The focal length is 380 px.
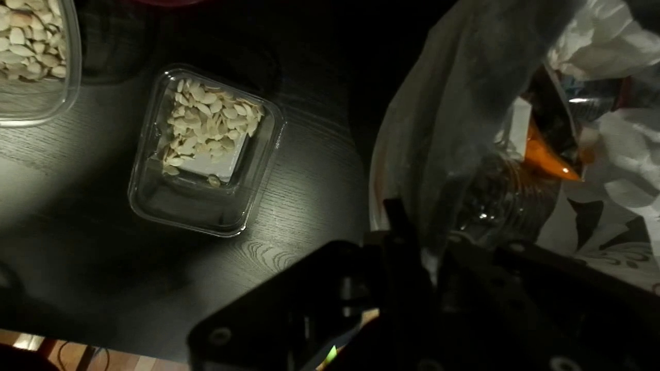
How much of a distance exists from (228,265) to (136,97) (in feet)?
0.862

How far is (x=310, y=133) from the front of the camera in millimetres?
493

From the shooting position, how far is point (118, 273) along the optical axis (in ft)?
1.738

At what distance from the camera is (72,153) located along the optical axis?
44.8 centimetres

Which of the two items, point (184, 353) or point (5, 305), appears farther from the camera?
point (5, 305)

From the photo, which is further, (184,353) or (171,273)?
(171,273)

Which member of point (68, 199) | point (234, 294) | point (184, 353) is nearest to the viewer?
point (184, 353)

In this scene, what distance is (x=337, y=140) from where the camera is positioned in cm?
50.5

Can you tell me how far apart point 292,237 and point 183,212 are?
0.166 meters

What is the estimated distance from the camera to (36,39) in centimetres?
37.5

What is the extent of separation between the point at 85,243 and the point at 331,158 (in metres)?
0.345

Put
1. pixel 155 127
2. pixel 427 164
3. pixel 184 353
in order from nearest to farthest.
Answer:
1. pixel 184 353
2. pixel 427 164
3. pixel 155 127

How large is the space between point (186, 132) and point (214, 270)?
225 mm

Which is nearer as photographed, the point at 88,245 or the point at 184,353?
the point at 184,353

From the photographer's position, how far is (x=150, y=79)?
16.91 inches

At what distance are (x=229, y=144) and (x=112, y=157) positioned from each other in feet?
0.463

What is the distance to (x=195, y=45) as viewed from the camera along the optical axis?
422 mm

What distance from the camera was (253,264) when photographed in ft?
1.872

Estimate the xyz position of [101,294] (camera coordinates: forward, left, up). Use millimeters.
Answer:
(539, 330, -154)

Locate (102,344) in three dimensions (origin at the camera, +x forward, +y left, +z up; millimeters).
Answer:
(575, 349, -241)

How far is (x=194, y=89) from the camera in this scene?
1.316 feet

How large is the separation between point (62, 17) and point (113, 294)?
0.375m

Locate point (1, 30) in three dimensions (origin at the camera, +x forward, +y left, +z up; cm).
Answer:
(36.4, 31.8, 15.0)
